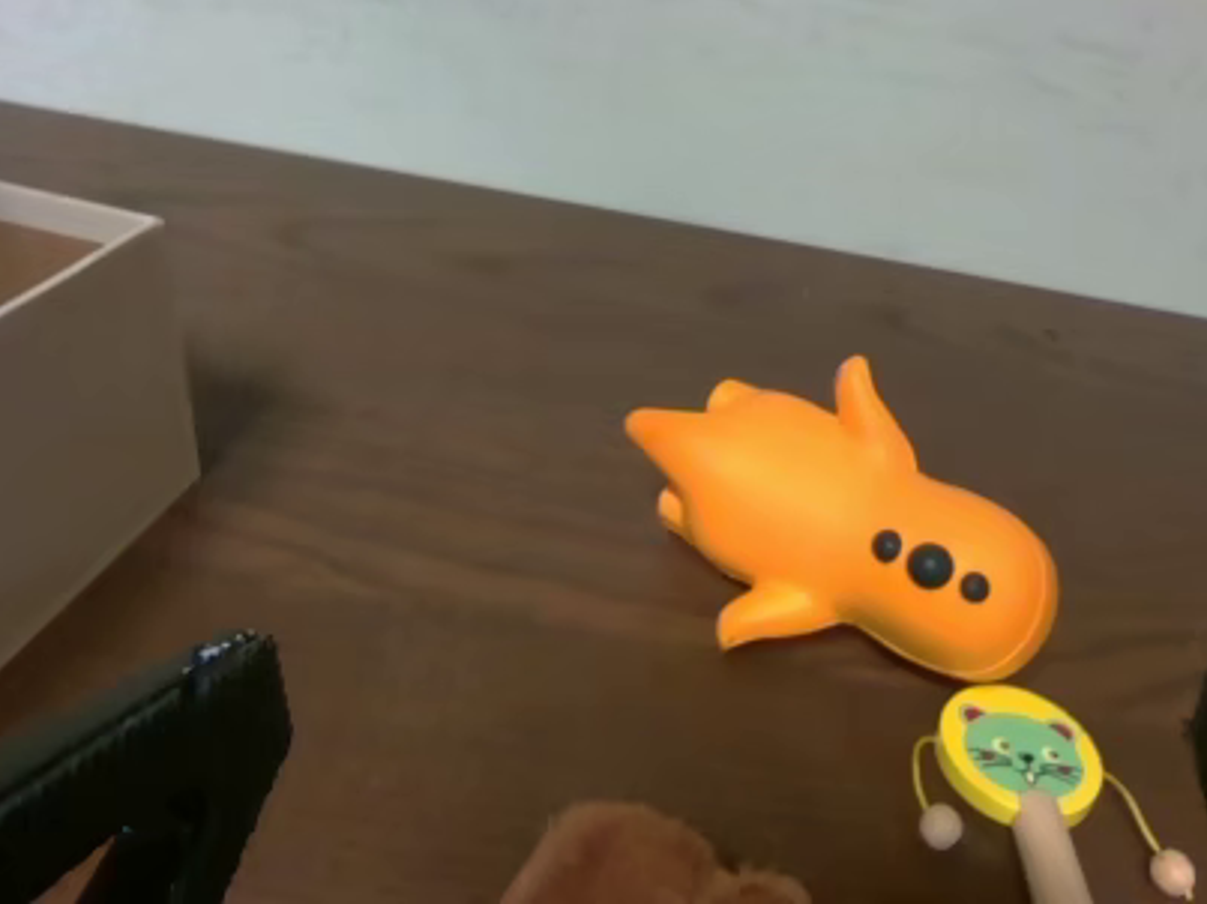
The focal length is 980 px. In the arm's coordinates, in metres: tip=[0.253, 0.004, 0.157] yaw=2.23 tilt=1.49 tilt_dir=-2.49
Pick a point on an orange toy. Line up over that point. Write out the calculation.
Orange toy: at (864, 546)
Where the gripper would land: below the image
Gap right in the image ≈ 0.053 m
Gap up in the image ≈ 0.171 m
Image right, in the arm's axes = (cos(yaw), sin(yaw)) = (cos(2.23), sin(2.23)) = (-0.612, 0.790)
Image up, in the arm's axes = (-sin(yaw), cos(yaw)) = (-0.790, -0.612)
Move = gap right × image right + gap up × image up = 0.053 × (-0.612, 0.790) + 0.171 × (-0.790, -0.612) = (-0.168, -0.063) m
New position = tip + move = (0.253, 0.004) + (-0.168, -0.063) = (0.085, -0.059) m
Distance to move = √((-0.168)² + (-0.063)²) = 0.179 m
Lined up before moving (within 0.02 m)? 0.179 ≥ 0.02, so no
